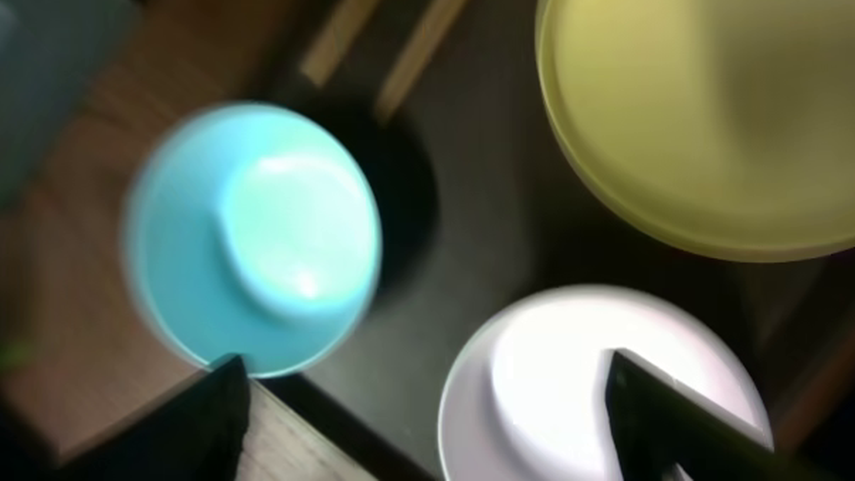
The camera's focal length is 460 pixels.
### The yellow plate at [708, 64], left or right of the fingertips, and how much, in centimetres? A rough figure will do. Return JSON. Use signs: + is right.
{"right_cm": 14}

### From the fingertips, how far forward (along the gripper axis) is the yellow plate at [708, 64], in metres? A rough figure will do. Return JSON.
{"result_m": 0.16}

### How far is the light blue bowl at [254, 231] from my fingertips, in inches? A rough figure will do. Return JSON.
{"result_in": 7}

